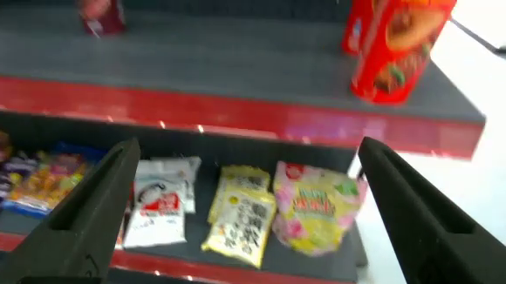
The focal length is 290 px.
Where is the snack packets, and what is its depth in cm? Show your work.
Position in the image: (244, 213)
Edge pixels: (218, 216), (268, 232)
Size in the image = sqrt((268 - 218)^2 + (232 - 216)^2) = 52 px
Real size ≈ 12.0 cm
Depth = focal length * real size / size in the image = 290 * 12.0 / 52 = 66.9 cm
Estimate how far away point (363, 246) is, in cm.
122.1
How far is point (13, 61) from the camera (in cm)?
38.8
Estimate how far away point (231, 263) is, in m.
0.620
